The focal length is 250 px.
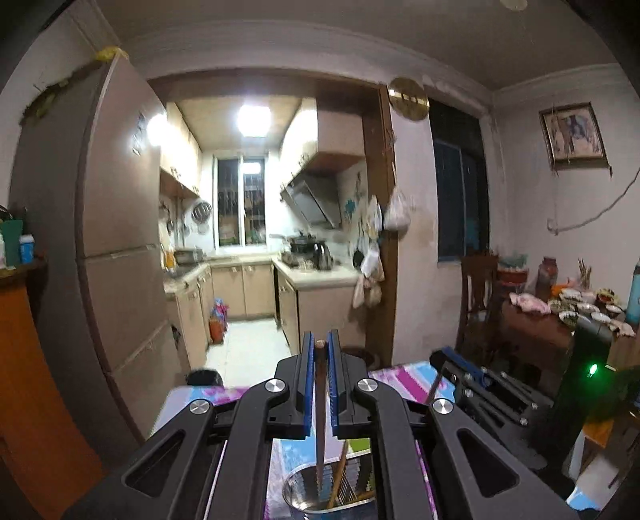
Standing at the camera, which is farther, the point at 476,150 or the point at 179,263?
the point at 179,263

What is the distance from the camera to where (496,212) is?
1.826 m

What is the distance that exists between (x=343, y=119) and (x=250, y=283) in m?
2.127

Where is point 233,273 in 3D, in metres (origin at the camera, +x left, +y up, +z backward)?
(1.051, -0.008, -2.875)

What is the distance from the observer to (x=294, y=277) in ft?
5.857

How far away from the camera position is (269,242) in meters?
3.452

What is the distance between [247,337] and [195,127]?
240.9cm

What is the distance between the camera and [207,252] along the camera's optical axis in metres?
3.113

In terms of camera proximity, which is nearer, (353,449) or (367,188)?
(353,449)

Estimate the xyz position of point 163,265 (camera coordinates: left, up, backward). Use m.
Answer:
(1.691, 0.084, -2.298)

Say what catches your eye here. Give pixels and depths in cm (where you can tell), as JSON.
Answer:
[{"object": "lighter wooden utensil", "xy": [339, 476]}, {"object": "dark brown chopstick", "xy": [320, 404]}, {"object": "wooden chair", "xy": [476, 296], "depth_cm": 169.9}, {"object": "steel utensil cup", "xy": [308, 496]}]

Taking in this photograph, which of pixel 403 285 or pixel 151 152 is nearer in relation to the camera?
pixel 151 152

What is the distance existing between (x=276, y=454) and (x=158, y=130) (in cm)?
130.0

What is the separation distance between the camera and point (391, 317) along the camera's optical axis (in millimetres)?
1557

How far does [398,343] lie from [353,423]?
5.507ft

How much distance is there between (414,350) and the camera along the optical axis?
1654 millimetres

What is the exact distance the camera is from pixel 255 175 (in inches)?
128.90

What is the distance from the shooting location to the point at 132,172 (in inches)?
26.46
